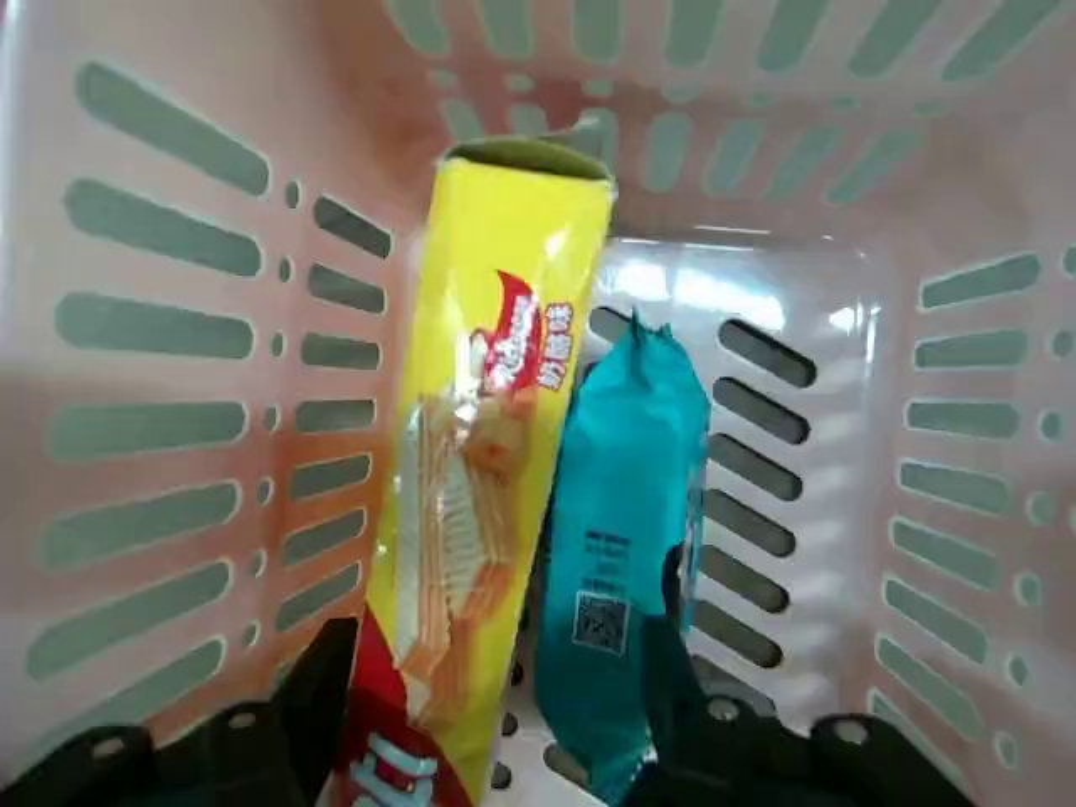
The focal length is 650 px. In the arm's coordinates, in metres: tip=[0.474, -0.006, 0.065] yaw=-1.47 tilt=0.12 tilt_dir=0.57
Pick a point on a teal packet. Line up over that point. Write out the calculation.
Teal packet: pixel (622, 557)
Going straight down, the gripper lands at: (504, 634)
Offset right in the image: about 0.029 m
Offset up in the image: about 0.017 m
Image right, in the arm's axes = (cos(yaw), sin(yaw)) = (cos(-1.47), sin(-1.47)) = (0.101, -0.995)
Image up, in the arm's axes = (-sin(yaw), cos(yaw)) = (0.995, 0.101)
Move = offset right * image right + offset up * image up = 0.029 * (0.101, -0.995) + 0.017 * (0.995, 0.101) = (0.020, -0.027) m
New position = tip + move = (0.474, -0.006) + (0.020, -0.027) = (0.494, -0.033) m
Length of the move = sqrt(0.020^2 + (-0.027)^2) = 0.034 m
Already lined up (within 0.02 m)? 0.034 >= 0.02, so no
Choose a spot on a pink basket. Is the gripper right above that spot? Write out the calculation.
Pink basket: pixel (153, 337)
Going straight down, the gripper lands at: (504, 634)
Offset right in the image: about -0.049 m
Offset up in the image: about 0.067 m
Image right, in the arm's axes = (cos(yaw), sin(yaw)) = (cos(-1.47), sin(-1.47)) = (0.101, -0.995)
Image up, in the arm's axes = (-sin(yaw), cos(yaw)) = (0.995, 0.101)
Move = offset right * image right + offset up * image up = -0.049 * (0.101, -0.995) + 0.067 * (0.995, 0.101) = (0.062, 0.056) m
New position = tip + move = (0.474, -0.006) + (0.062, 0.056) = (0.536, 0.050) m
Length of the move = sqrt(0.062^2 + 0.056^2) = 0.084 m
Lined up (within 0.02 m)? 0.084 >= 0.02, so no
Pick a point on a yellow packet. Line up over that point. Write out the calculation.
Yellow packet: pixel (479, 488)
Going straight down, the gripper lands at: (504, 634)
Offset right in the image: about 0.001 m
Offset up in the image: about 0.040 m
Image right, in the arm's axes = (cos(yaw), sin(yaw)) = (cos(-1.47), sin(-1.47)) = (0.101, -0.995)
Image up, in the arm's axes = (-sin(yaw), cos(yaw)) = (0.995, 0.101)
Move = offset right * image right + offset up * image up = 0.001 * (0.101, -0.995) + 0.040 * (0.995, 0.101) = (0.040, 0.003) m
New position = tip + move = (0.474, -0.006) + (0.040, 0.003) = (0.514, -0.003) m
Length of the move = sqrt(0.040^2 + 0.003^2) = 0.040 m
Already lined up (within 0.02 m)? 0.040 >= 0.02, so no
